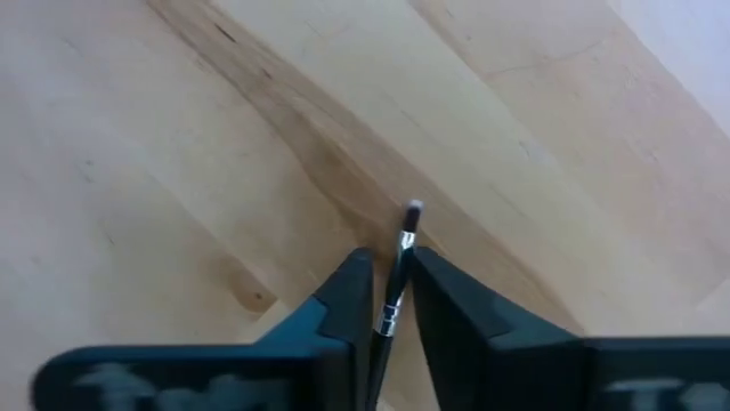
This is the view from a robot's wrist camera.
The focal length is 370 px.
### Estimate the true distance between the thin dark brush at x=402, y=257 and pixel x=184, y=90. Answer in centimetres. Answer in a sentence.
Between the thin dark brush at x=402, y=257 and pixel x=184, y=90, the distance is 7.6 centimeters.

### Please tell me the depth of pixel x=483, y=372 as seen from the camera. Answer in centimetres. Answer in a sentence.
Pixel x=483, y=372 has a depth from the camera of 6.2 centimeters.

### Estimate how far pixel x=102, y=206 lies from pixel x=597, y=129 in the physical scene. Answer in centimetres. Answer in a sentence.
distance from pixel x=597, y=129 to pixel x=102, y=206 is roughly 14.3 centimeters

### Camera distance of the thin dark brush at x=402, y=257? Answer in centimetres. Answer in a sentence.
The thin dark brush at x=402, y=257 sits 10.6 centimeters from the camera.

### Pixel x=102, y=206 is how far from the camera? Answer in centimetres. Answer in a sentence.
The camera sees pixel x=102, y=206 at a depth of 10.2 centimeters.

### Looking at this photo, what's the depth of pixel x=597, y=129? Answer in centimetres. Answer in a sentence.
The range from the camera to pixel x=597, y=129 is 10.9 centimeters.

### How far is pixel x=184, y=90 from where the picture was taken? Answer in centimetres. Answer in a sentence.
By my estimate, pixel x=184, y=90 is 10.2 centimeters from the camera.

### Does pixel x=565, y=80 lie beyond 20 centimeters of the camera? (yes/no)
no

